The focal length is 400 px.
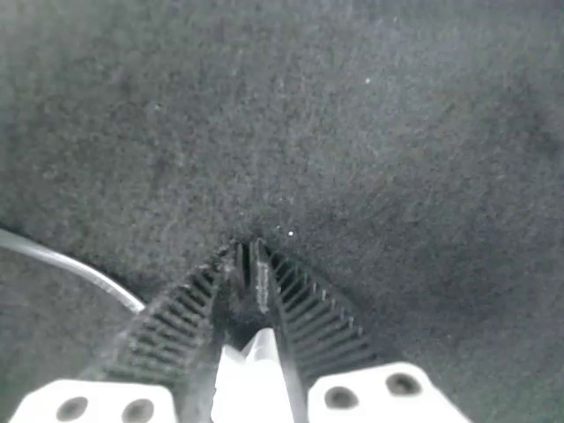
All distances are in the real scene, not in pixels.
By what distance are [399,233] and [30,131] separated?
0.107 meters

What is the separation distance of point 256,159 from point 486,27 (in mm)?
66

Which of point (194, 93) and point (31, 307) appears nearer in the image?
point (194, 93)

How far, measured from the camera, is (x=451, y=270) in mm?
120

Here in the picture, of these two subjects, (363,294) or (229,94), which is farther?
(363,294)

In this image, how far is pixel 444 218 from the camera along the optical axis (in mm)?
115

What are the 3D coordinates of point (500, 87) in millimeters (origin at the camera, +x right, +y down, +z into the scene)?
(57, -30, 102)

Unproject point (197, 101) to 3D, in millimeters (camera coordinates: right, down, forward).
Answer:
(-21, -27, 104)

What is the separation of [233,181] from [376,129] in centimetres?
4.2

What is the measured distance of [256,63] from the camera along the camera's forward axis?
0.339 feet

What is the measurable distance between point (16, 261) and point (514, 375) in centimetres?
15.9

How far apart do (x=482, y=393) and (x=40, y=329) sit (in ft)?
0.479

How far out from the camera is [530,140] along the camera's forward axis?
0.343ft

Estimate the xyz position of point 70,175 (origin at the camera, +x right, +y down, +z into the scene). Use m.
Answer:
(-0.057, -0.008, 0.111)

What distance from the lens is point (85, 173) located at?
0.363ft

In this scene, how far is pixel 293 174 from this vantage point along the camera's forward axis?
11.4 cm

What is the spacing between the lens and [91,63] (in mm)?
102

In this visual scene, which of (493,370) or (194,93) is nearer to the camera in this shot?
(194,93)

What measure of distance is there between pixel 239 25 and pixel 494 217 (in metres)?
0.086

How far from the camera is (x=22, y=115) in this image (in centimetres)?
10.8

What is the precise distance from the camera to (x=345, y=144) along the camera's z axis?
0.110m
